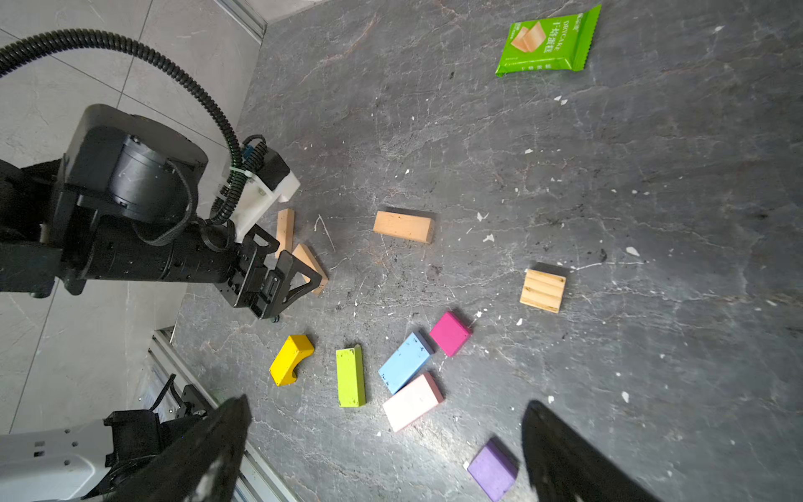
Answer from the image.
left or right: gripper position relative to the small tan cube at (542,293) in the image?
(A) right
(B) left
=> B
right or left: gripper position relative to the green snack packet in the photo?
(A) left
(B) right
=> A
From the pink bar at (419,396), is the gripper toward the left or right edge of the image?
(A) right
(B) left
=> B
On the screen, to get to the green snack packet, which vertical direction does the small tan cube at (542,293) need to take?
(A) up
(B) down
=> A
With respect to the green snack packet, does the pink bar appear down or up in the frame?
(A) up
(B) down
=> B
